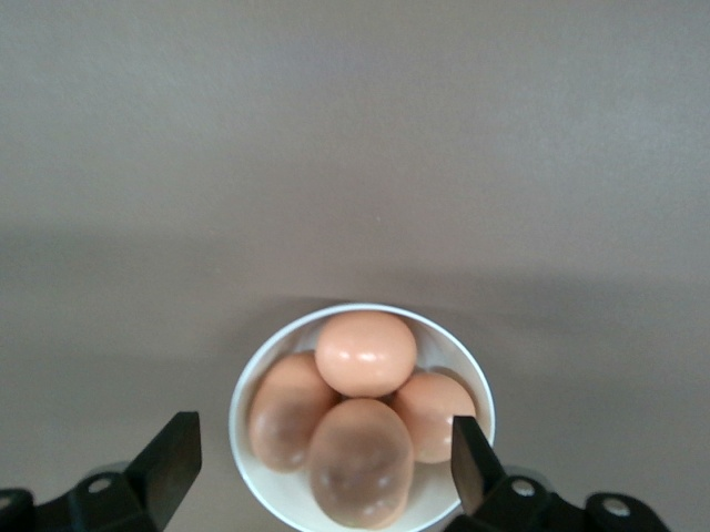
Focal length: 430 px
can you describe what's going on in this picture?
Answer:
a round bowl holding some smooth brown eggs sits on a plain greyish surface. the two fingers of a gripper reach in from the bottom corners, with one overlapping the edge of the bowl. the rest of the surface is empty apart from some soft shadows.
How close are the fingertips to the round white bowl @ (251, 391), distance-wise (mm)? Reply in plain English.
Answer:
It's 50 mm.
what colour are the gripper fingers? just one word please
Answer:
black
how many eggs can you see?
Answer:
four eggs
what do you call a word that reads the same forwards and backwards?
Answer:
it's called a palindrome.
